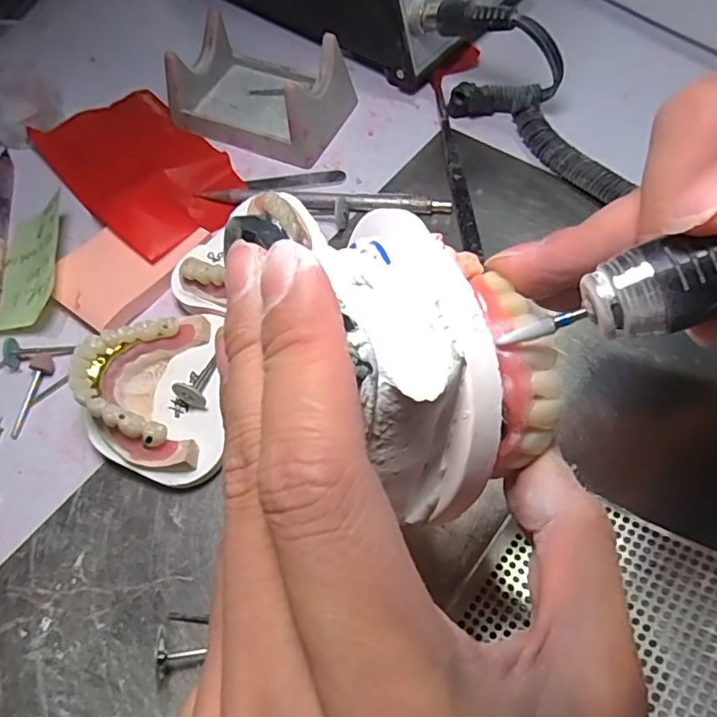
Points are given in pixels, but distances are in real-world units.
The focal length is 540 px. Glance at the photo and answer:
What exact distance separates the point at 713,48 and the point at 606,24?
72 mm

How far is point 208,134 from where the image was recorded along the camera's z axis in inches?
13.09

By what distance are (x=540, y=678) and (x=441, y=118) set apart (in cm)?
30.5

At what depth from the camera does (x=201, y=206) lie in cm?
30.8

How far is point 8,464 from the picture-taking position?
9.45 inches

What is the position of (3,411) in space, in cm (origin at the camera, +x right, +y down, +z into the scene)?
(-16.7, 2.5, 25.3)

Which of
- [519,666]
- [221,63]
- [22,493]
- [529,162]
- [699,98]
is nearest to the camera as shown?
[519,666]

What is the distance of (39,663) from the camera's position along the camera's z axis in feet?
0.657

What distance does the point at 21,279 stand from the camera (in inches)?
11.20

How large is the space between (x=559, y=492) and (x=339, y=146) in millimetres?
260

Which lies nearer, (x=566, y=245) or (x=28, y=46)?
(x=566, y=245)

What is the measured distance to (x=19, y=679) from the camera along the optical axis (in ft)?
0.650

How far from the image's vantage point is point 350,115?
0.334 m

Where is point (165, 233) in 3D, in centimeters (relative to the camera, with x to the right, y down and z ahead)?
(-10.0, -6.5, 28.0)

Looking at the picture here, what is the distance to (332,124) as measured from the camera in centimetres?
32.1

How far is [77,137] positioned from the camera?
0.336 metres

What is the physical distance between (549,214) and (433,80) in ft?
0.408

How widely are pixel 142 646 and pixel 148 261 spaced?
177mm

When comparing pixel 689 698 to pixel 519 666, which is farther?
pixel 689 698

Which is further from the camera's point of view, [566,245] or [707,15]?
[707,15]

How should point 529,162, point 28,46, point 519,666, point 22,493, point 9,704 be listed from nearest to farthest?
point 519,666, point 9,704, point 22,493, point 529,162, point 28,46

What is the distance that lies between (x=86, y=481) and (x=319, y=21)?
317mm

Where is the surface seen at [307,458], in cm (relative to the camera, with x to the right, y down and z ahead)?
(-0.7, 1.5, 7.9)
